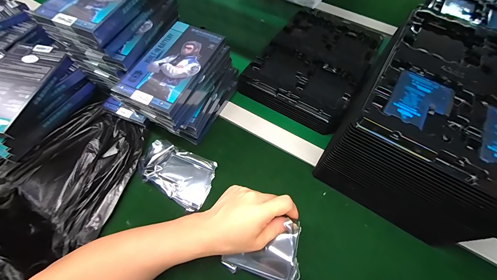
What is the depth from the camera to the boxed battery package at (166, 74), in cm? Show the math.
Edge pixels: (199, 28), (136, 110)
True size parallel to the image plane ≈ 15.9 cm
Apparent size = sqrt((199 - 136)^2 + (110 - 28)^2) = 103 px
Focal length ≈ 220 px
Depth = focal length * true size / apparent size = 220 * 15.9 / 103 = 34.0 cm
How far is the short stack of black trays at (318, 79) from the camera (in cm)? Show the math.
Edge pixels: (333, 14), (282, 114)
True size parallel to the image plane ≈ 24.9 cm
Apparent size = sqrt((333 - 282)^2 + (114 - 14)^2) = 112 px
Depth = focal length * true size / apparent size = 220 * 24.9 / 112 = 48.9 cm
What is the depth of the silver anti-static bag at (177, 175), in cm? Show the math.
Edge pixels: (140, 159), (210, 190)
True size parallel to the image plane ≈ 13.2 cm
Apparent size = sqrt((210 - 140)^2 + (190 - 159)^2) = 77 px
Depth = focal length * true size / apparent size = 220 * 13.2 / 77 = 37.7 cm
